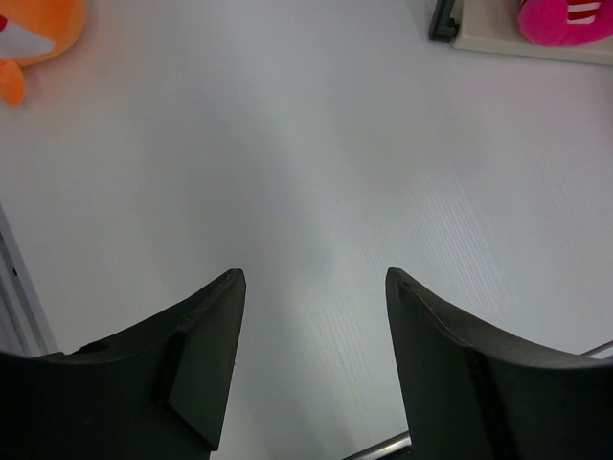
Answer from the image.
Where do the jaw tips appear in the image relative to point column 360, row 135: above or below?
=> The jaw tips appear below point column 360, row 135 in the image.
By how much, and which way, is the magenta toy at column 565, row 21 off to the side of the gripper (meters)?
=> Estimate: 0.242 meters right.
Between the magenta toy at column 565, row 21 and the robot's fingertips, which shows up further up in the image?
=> The magenta toy at column 565, row 21 is further up in the image.
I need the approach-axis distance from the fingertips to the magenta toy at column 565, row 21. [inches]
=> Approx. 12.1 inches.
